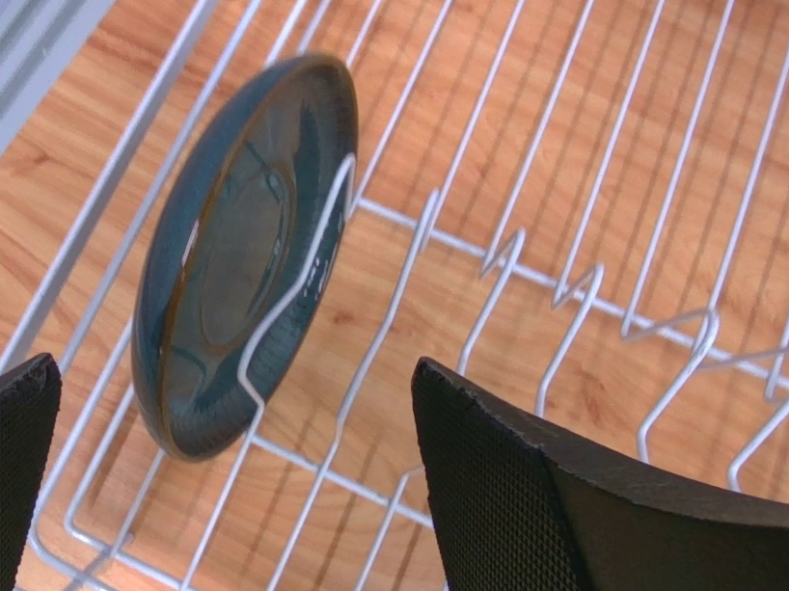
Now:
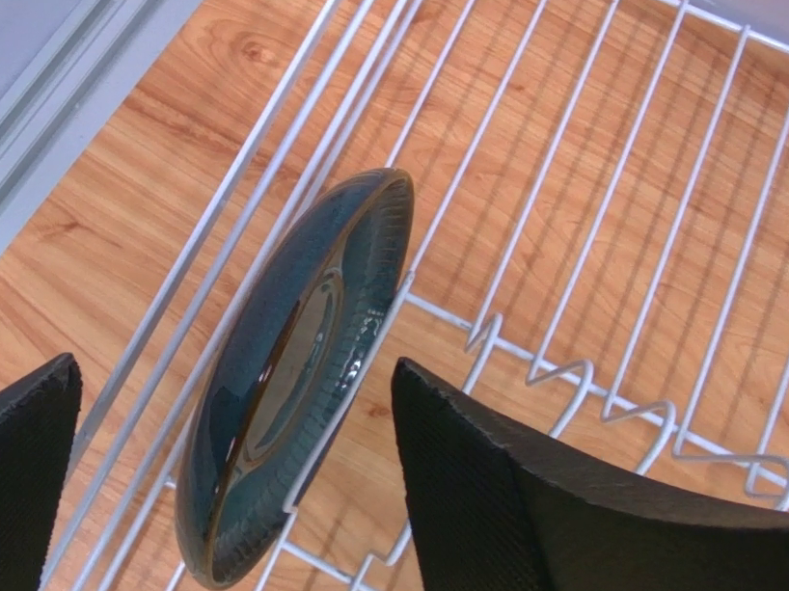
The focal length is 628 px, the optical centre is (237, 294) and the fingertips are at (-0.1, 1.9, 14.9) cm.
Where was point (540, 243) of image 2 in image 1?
[493, 153]
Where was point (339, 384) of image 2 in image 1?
[300, 292]
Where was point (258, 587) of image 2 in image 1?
[227, 484]
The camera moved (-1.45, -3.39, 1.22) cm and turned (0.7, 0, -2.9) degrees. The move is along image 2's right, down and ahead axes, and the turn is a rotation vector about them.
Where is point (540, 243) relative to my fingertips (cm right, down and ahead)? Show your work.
Match in image 1: (493, 153)
Lens distortion: small
Corrected for the turn = (493, 153) rotated by (-0.7, 0, 2.9) degrees = (499, 174)
Disparity in y = 174 - 243 = -69 px
Pixels from centre = 174 - 294 = -120 px
Depth = (focal length · move down - pixels from centre · move ahead) / disparity = (628 · (-3.39) - (-120) · 1.22) / (-69) = (-2128.92 - (-146.4)) / (-69) = -1982.52 / (-69) = 28.7 cm
Right of the camera ≈ 14.0 cm
Down from the camera ≈ -2.3 cm
Offset = (right, down, depth) - fingertips = (14.0, -2.3, 28.7) - (-0.1, 1.9, 14.9) = (14.1, -4.2, 13.8) cm
Would closing now pinch that exact spot? no
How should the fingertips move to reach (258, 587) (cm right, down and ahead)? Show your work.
Match in image 1: (227, 484)
Lens distortion: small
Corrected for the turn = (227, 484) rotated by (-0.7, 0, 2.9) degrees = (217, 492)
Disparity in y = 492 - 587 = -95 px
Pixels from centre = 492 - 294 = 198 px
Depth = (focal length · move down - pixels from centre · move ahead) / disparity = (628 · (-3.39) - 198 · 1.22) / (-95) = (-2128.92 - 241.56) / (-95) = -2370.48 / (-95) = 25.0 cm
Right of the camera = (x - centre x) · depth / focal length = (258 - 237) · 25.0 / 628 = 0.8 cm
Down from the camera = (y - centre y) · depth / focal length = (587 - 294) · 25.0 / 628 = 11.7 cm
Offset = (right, down, depth) - fingertips = (0.8, 11.7, 25.0) - (-0.1, 1.9, 14.9) = (0.9, 9.8, 10.1) cm
Would closing now pinch that exact spot? no
